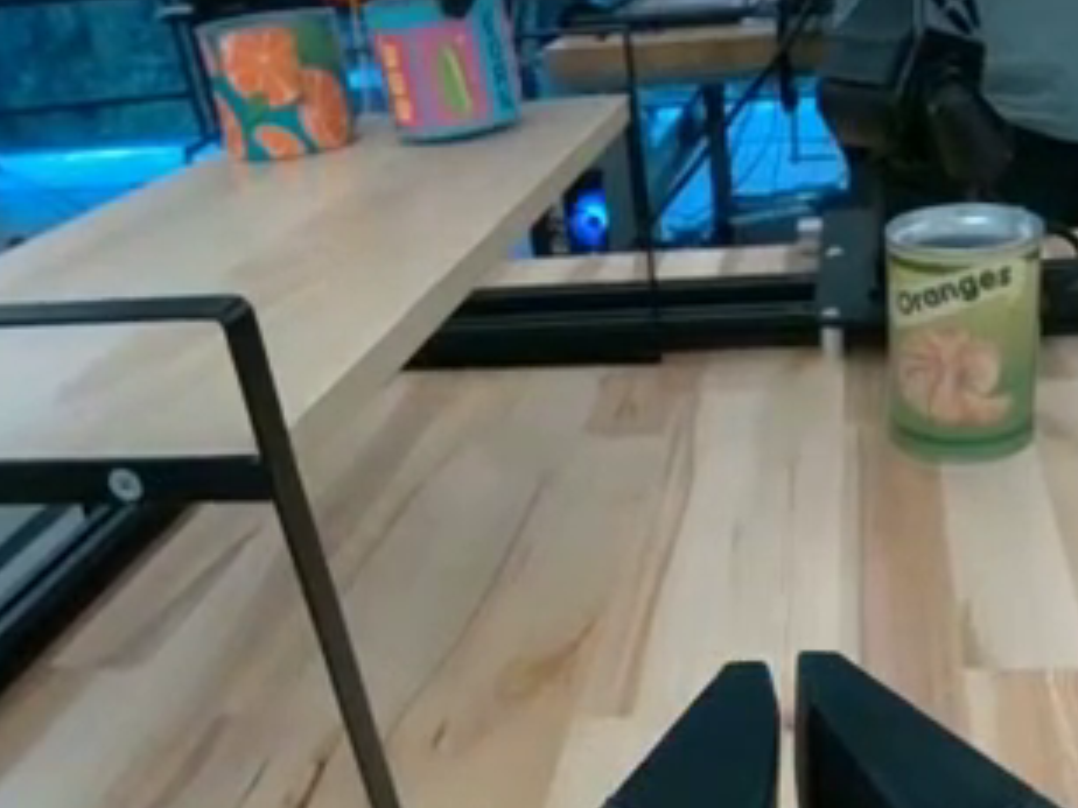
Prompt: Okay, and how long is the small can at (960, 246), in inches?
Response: About 4.4 in.

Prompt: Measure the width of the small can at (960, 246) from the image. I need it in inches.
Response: It's about 2.5 in across.

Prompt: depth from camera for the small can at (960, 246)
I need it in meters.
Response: Close to 0.477 m.

